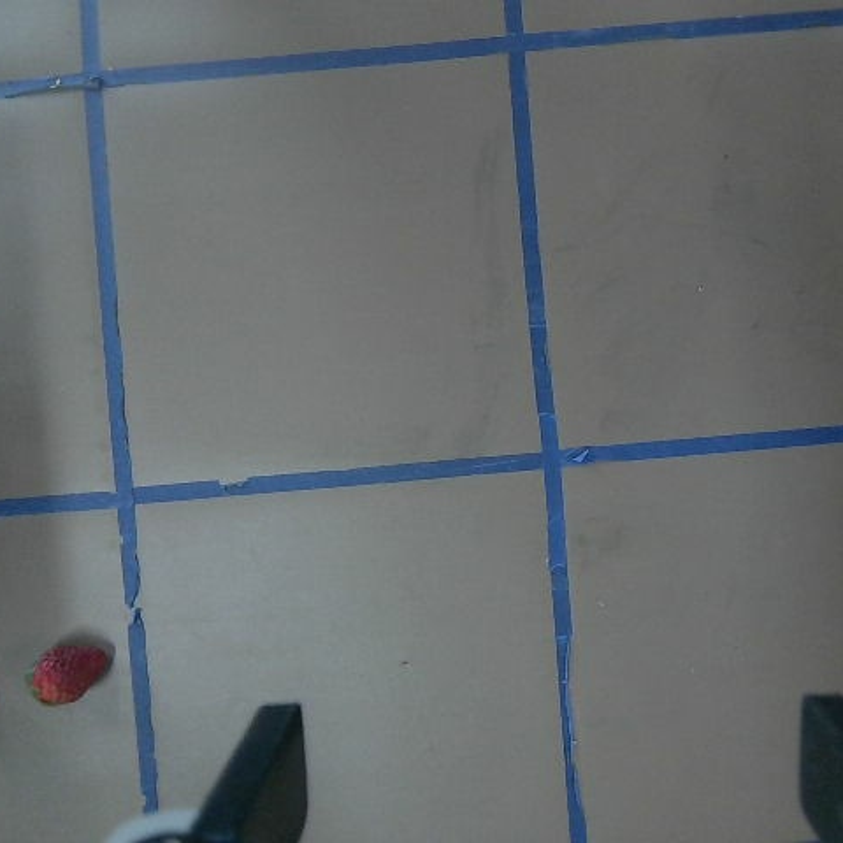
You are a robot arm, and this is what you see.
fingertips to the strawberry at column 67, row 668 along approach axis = 0.268 m.
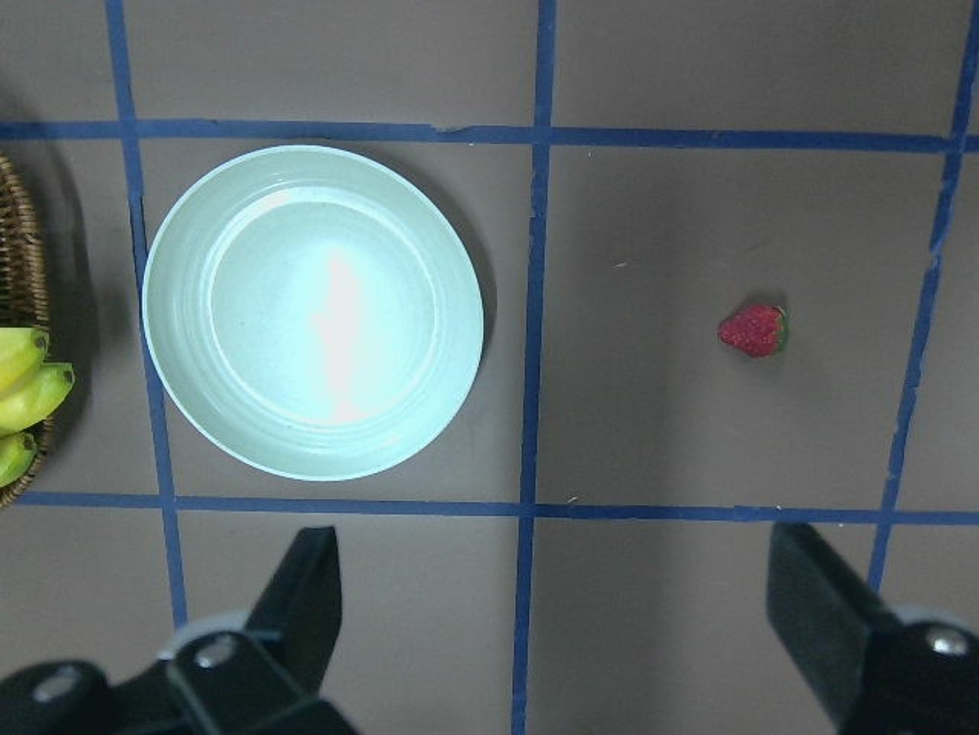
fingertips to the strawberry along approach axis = 0.264 m.
